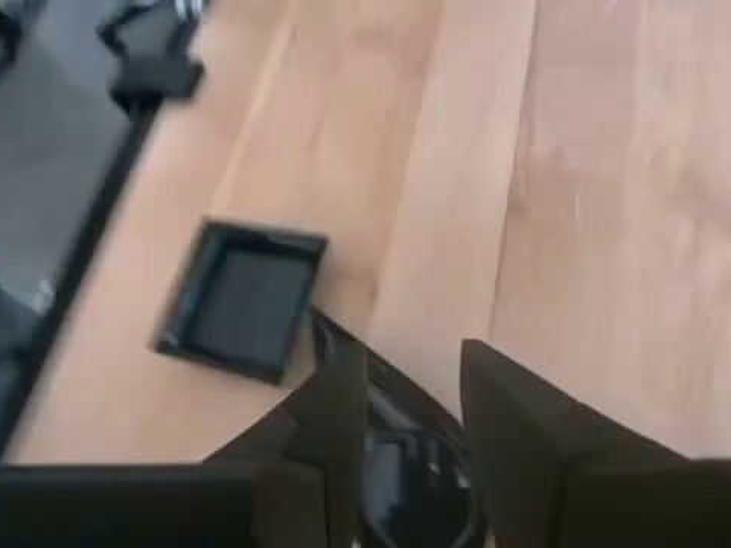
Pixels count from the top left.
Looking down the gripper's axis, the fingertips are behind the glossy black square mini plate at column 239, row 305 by 92 millimetres.
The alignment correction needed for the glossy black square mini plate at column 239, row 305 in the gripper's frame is 65 millimetres to the left and 27 millimetres down.
